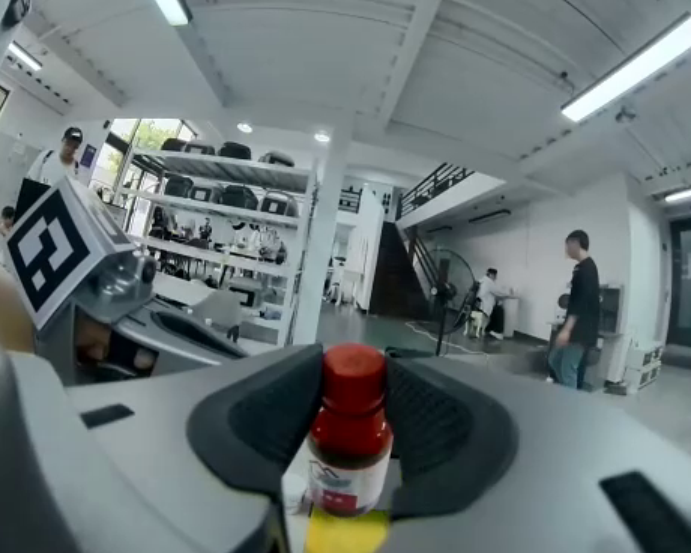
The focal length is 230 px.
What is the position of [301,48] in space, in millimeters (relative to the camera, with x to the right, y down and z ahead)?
(-406, -1897, 1316)

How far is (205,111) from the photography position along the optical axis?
214.9 cm

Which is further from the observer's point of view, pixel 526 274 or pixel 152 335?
pixel 526 274

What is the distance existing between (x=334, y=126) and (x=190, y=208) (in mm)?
1808

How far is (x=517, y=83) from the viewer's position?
1179mm

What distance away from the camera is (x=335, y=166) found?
89.15 inches

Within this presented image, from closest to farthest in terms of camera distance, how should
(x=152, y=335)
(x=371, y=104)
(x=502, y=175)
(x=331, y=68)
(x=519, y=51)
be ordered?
1. (x=152, y=335)
2. (x=519, y=51)
3. (x=331, y=68)
4. (x=371, y=104)
5. (x=502, y=175)

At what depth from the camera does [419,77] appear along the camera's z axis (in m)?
1.44

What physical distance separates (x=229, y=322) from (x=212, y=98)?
250.4cm

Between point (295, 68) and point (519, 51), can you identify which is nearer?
point (519, 51)

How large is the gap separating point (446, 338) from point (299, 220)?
2782 millimetres

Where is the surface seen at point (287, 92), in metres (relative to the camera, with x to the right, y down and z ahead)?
(-0.665, -1.979, 1.937)

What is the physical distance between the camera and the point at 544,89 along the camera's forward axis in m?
1.12

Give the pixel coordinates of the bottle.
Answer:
[356,432]

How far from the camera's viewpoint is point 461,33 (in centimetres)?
90.9

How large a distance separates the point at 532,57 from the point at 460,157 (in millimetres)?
1457

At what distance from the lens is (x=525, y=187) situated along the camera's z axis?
294.1 cm

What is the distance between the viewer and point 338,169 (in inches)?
89.35
